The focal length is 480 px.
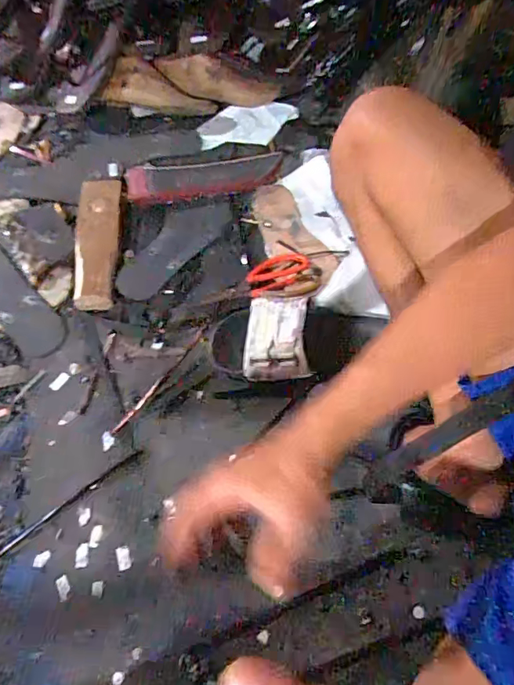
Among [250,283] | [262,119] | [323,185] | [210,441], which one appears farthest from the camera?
[262,119]

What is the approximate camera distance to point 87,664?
0.505 m

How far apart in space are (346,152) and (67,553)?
0.532 metres

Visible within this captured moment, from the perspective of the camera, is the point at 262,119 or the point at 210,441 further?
the point at 262,119

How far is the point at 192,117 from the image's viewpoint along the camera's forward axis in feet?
2.820

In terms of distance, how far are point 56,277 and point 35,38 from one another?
435mm

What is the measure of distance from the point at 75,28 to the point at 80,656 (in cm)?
88.1

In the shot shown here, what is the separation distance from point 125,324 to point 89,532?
270 millimetres

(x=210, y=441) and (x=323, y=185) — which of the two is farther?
(x=323, y=185)

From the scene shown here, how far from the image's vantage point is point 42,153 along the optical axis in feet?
2.675

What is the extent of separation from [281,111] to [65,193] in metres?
0.389

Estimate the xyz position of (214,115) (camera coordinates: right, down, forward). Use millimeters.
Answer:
(-76, -403, 859)

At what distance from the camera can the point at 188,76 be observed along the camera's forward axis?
79.9 cm

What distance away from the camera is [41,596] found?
54.2 centimetres

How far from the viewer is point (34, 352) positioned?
0.658 metres

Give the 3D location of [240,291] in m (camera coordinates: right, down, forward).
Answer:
(-0.022, -0.070, 0.666)

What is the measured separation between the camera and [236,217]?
0.739m

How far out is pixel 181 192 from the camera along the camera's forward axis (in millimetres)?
748

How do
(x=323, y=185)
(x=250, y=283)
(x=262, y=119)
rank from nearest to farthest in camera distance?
(x=250, y=283) → (x=323, y=185) → (x=262, y=119)

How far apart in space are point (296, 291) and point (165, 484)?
0.993 feet

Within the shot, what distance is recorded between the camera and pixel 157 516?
57.8 cm

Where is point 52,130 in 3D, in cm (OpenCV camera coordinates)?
(-36.1, -37.5, 85.5)

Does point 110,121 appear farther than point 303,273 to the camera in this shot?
Yes
